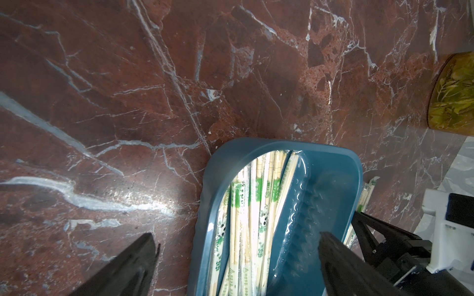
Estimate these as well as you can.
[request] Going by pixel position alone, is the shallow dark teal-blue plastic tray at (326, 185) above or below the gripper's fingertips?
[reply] In the frame, the shallow dark teal-blue plastic tray at (326, 185) is above the gripper's fingertips.
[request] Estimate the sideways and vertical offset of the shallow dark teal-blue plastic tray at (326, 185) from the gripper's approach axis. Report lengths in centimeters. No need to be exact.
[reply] Go 11 centimeters to the right and 4 centimeters down.
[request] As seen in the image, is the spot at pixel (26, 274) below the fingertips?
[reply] Yes.
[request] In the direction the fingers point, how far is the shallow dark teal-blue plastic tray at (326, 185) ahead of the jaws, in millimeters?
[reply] 100 millimeters forward.
